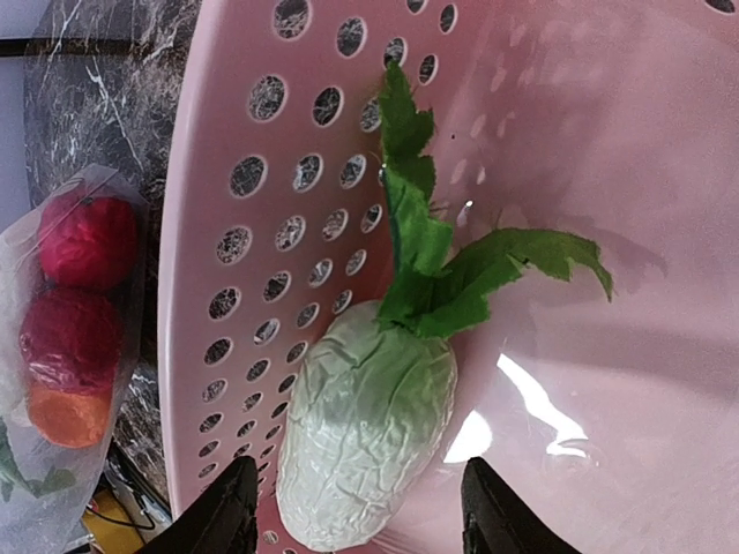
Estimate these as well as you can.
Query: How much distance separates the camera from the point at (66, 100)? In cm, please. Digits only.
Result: 32.3
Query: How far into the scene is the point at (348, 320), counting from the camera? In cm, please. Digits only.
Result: 10.2
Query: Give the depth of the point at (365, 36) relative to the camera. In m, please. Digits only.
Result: 0.068
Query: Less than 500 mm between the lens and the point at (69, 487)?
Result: Yes.
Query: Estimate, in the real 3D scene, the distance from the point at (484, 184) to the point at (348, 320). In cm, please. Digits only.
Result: 5.6
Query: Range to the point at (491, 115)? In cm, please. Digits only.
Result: 10.3
